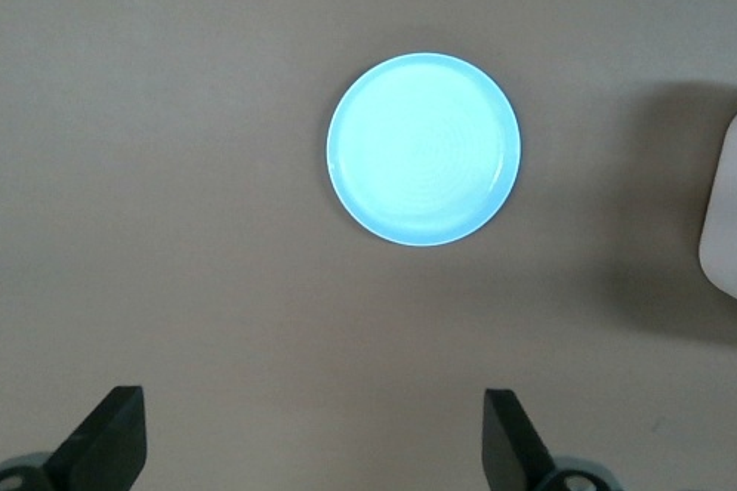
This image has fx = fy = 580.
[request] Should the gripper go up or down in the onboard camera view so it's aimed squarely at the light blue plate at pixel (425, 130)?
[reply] To face the light blue plate at pixel (425, 130) head-on, the arm should shift in its camera frame up.
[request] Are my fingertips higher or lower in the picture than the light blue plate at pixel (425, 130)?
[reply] In the picture, the fingertips appear lower than the light blue plate at pixel (425, 130).
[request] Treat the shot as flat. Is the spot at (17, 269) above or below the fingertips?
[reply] The spot at (17, 269) appears above the fingertips in the shot.
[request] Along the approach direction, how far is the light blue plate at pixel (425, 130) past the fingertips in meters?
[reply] Measured along the approach axis, the fingertips are short of the light blue plate at pixel (425, 130) by 0.409 m.
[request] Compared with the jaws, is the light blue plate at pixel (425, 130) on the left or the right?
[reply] Horizontally, the light blue plate at pixel (425, 130) is offset from the gripper to the right.
